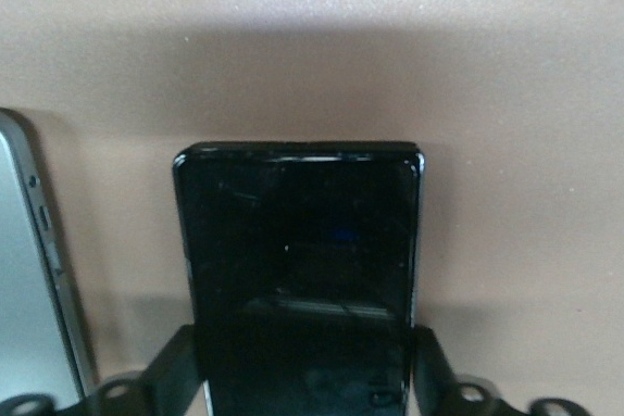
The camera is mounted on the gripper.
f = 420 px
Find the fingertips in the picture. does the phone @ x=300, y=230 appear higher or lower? higher
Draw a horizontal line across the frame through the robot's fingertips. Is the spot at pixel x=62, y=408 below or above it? below
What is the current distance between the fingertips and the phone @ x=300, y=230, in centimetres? 6.6 centimeters
